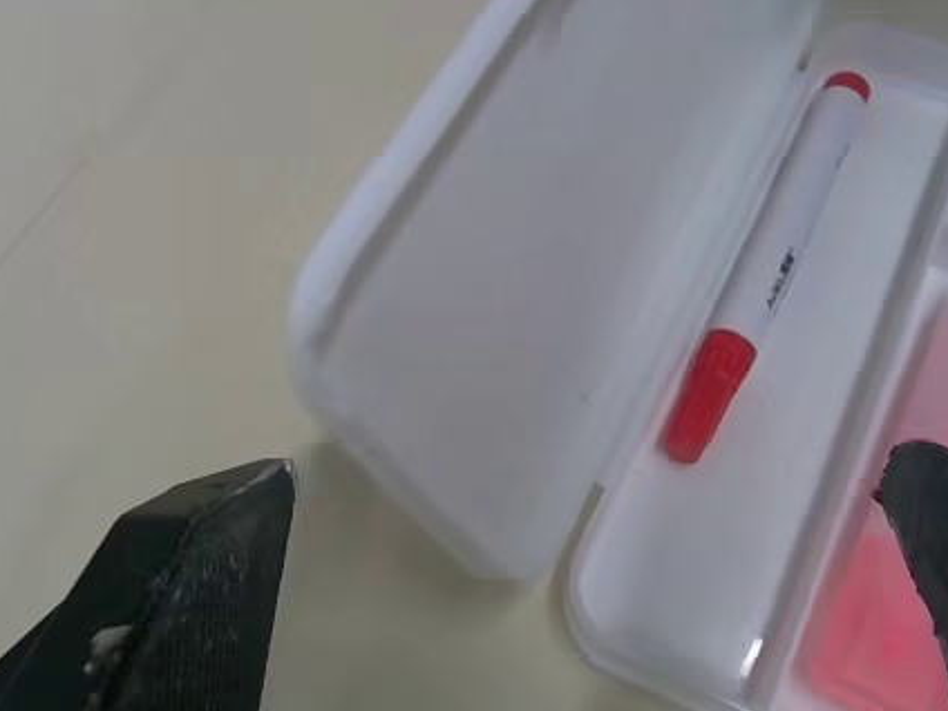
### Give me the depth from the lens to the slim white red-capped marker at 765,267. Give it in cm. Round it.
22 cm

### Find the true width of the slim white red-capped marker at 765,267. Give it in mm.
14 mm

